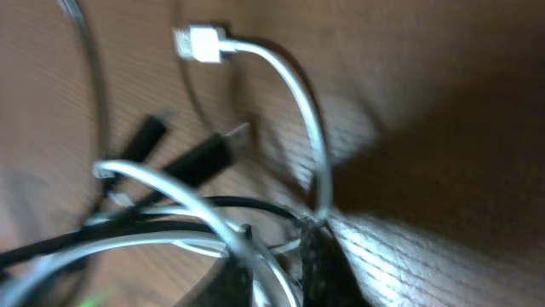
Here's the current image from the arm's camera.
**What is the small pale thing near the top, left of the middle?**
A white cable connector

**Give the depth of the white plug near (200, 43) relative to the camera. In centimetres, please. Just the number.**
12.3

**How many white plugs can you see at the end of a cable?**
Just one

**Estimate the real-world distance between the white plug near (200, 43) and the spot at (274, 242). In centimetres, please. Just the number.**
9.6

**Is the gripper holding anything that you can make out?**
Can't tell, it's too blurry

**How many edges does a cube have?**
A cube has twelve edges.

